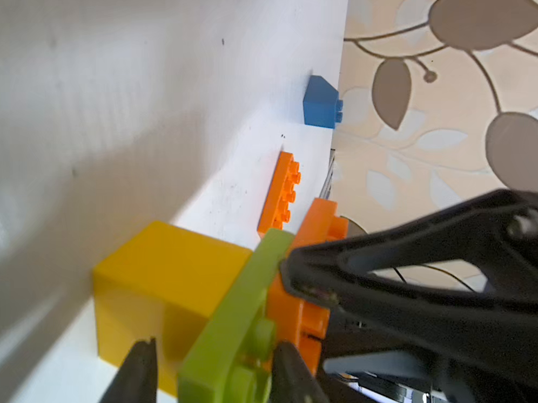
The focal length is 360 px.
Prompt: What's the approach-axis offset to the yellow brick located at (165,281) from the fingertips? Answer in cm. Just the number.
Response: 1.1

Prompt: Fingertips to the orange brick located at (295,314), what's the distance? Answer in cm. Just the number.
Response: 2.4

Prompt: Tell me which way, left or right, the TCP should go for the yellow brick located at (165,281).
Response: left

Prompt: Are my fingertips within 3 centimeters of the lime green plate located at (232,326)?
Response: yes

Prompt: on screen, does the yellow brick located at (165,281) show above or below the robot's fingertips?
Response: above

